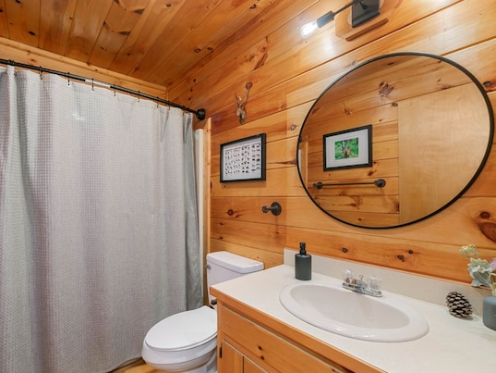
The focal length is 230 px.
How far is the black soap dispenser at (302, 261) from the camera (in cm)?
107.7
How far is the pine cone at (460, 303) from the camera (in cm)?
73.6
